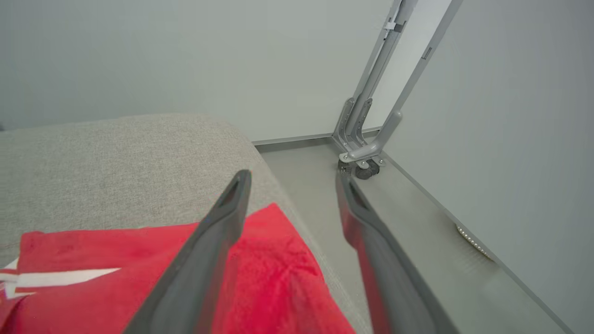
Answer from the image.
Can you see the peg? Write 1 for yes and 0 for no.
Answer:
0
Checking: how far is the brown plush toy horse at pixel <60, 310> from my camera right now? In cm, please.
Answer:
I can't spot any brown plush toy horse.
